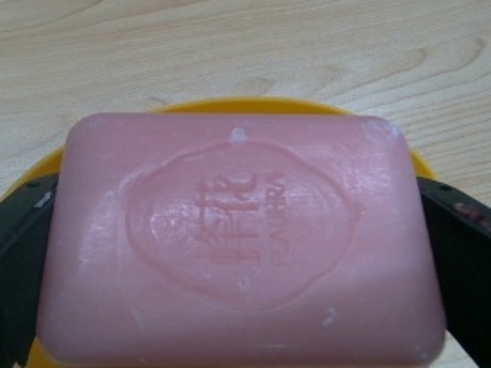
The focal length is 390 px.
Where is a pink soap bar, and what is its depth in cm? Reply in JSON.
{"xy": [238, 258], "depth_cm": 7.2}
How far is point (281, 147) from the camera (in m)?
0.08
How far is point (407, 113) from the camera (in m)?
0.18
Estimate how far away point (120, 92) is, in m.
0.17
